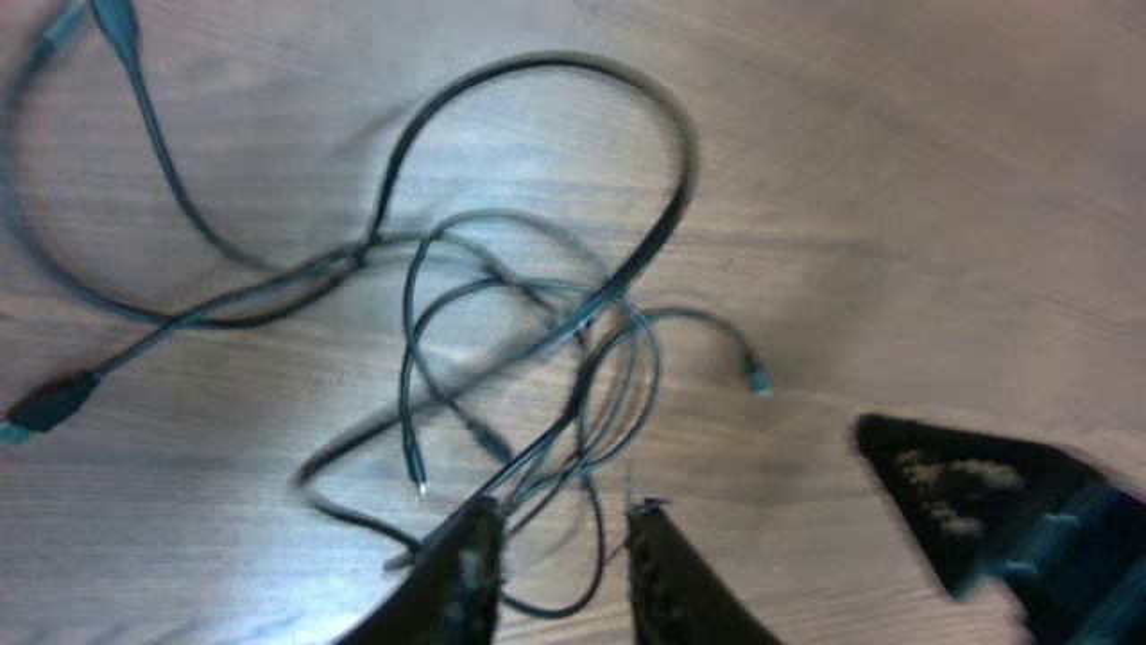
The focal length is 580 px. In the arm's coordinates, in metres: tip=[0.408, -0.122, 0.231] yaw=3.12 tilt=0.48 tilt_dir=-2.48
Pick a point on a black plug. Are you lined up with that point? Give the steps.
Black plug: at (54, 402)
Where the gripper would land: (404, 318)
Offset right in the picture ~ -0.157 m
Offset up in the picture ~ -0.032 m
Picture right, in the arm's axes = (cos(yaw), sin(yaw)) = (cos(3.12), sin(3.12)) = (-1.000, 0.022)
Picture up, in the arm's axes = (-sin(yaw), cos(yaw)) = (-0.022, -1.000)
Move = offset right * picture right + offset up * picture up = -0.157 * (-1.000, 0.022) + (-0.032) * (-0.022, -1.000) = (0.158, 0.029) m
New position = tip + move = (0.408, -0.122) + (0.158, 0.029) = (0.566, -0.093) m
Length of the move = sqrt(0.158**2 + 0.029**2) = 0.161 m
Lined up (within 0.02 m)? 0.161 >= 0.02, so no
